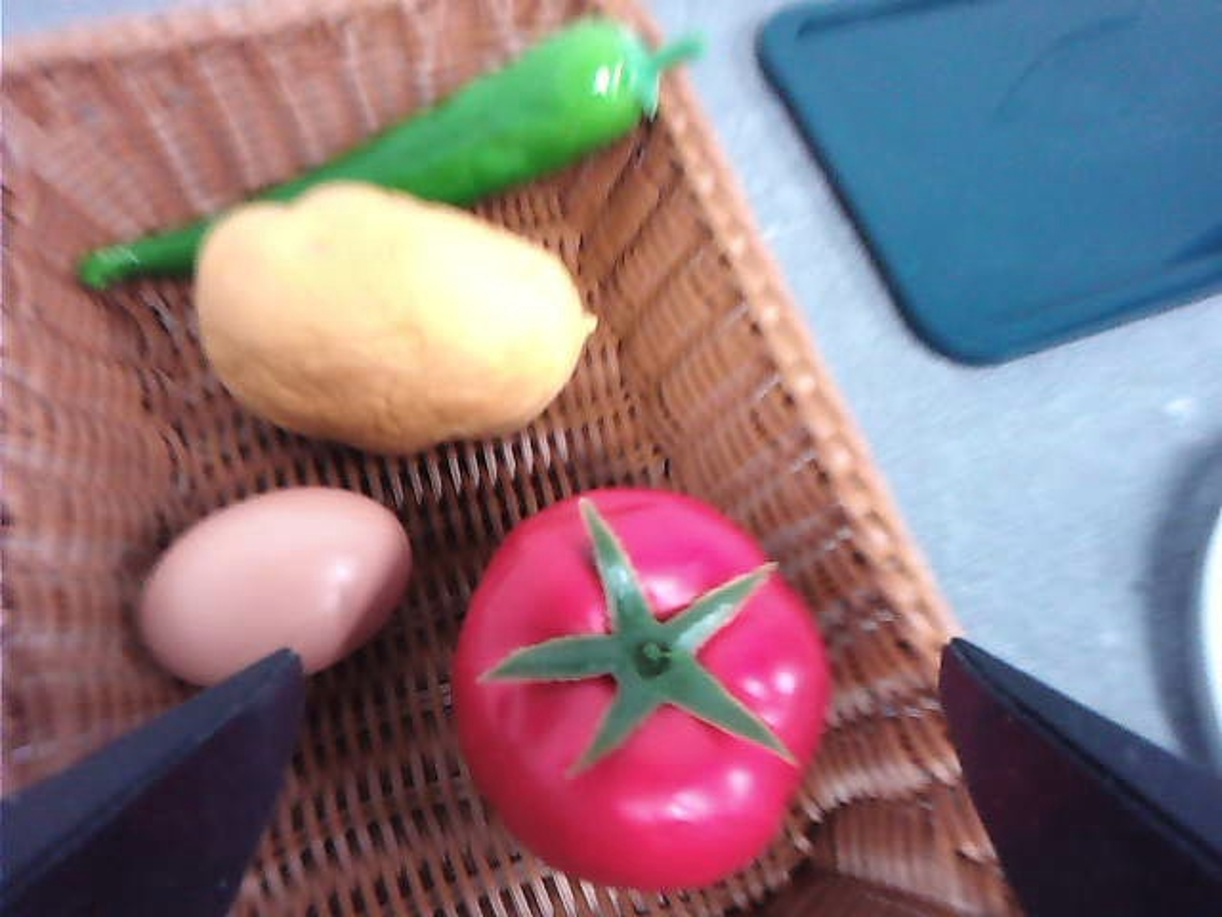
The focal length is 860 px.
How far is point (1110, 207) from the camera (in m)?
0.322
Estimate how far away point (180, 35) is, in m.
0.238
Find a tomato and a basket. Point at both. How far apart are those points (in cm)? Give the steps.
Tomato: at (642, 686), depth ≈ 16.1 cm
Basket: at (142, 123), depth ≈ 24.8 cm
Offset in the image plane ≈ 19.7 cm
Depth offset = 24.8 - 16.1 = 8.7 cm
Total distance = √(offset in the image plane² + depth offset²) = √(19.7² + 8.7²) = 21.5 cm
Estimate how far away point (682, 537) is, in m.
0.179
